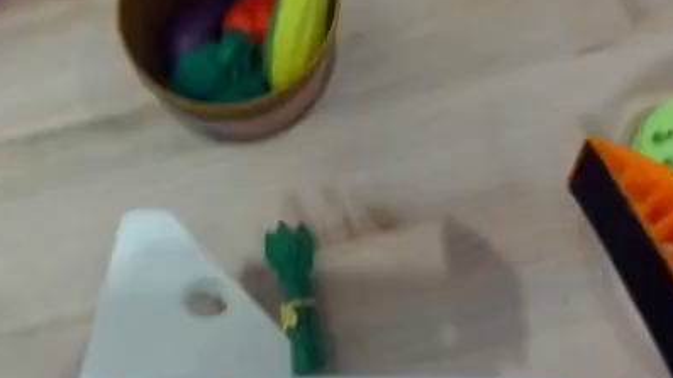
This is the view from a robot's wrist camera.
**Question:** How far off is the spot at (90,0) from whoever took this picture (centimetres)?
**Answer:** 50.6 centimetres.

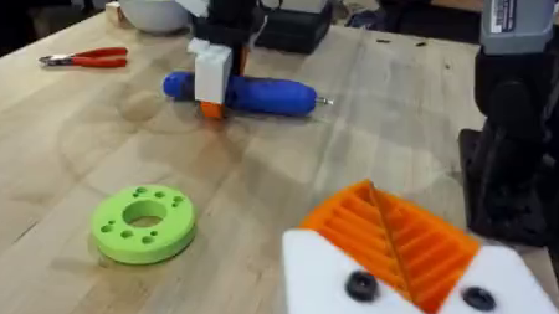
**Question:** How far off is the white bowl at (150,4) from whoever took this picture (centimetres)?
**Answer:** 78.7 centimetres.

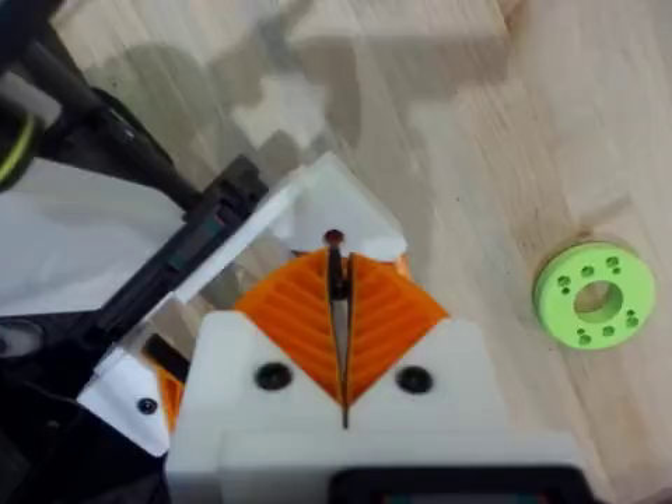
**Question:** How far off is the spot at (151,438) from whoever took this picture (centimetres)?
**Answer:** 25.9 centimetres.

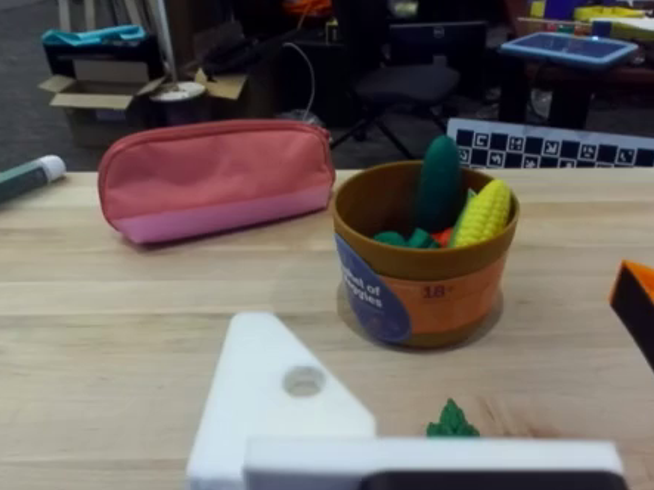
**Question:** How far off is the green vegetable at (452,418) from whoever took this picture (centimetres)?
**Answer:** 33.1 centimetres.

